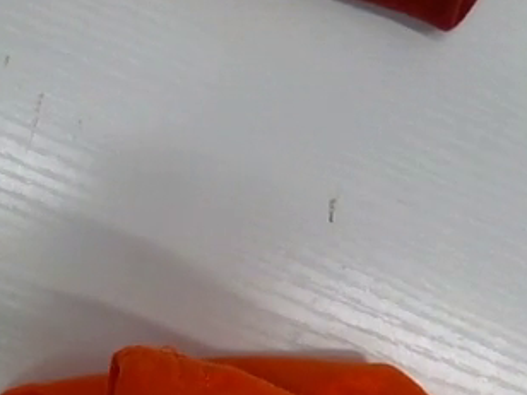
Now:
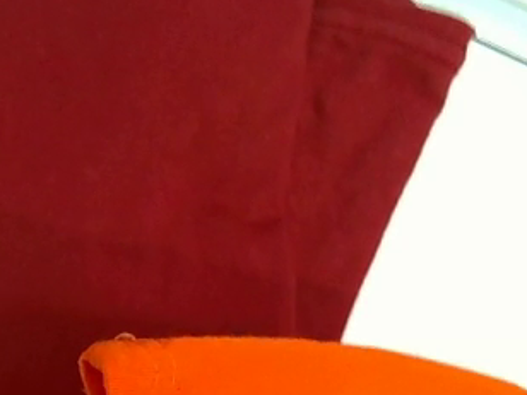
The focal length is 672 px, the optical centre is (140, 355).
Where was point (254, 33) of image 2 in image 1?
out of view
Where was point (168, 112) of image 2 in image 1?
out of view
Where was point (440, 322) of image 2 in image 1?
out of view
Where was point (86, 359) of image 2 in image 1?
moved
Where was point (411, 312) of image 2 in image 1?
out of view
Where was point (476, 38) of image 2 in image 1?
out of view
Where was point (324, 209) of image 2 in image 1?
out of view
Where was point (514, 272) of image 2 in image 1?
out of view
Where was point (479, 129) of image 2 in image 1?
out of view
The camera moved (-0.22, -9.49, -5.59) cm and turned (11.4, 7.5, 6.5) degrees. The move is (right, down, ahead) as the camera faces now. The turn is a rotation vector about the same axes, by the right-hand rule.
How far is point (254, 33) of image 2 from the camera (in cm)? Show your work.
In image 1: out of view, so can't triangulate
Depth ≈ 22.3 cm
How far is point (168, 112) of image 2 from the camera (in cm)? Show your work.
In image 1: out of view, so can't triangulate
Depth ≈ 22.1 cm
